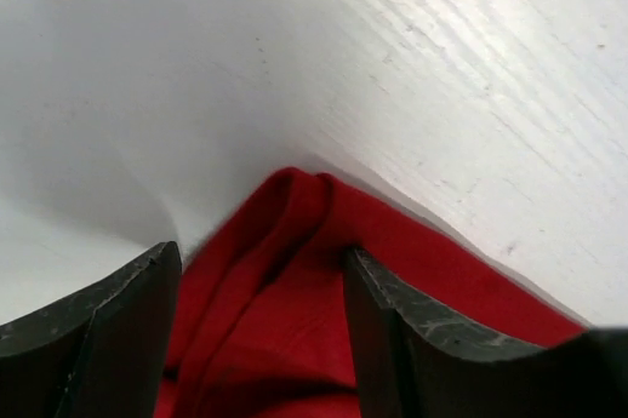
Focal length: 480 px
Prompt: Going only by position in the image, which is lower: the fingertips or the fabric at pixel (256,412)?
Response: the fabric at pixel (256,412)

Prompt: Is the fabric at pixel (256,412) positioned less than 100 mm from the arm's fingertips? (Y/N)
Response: Y

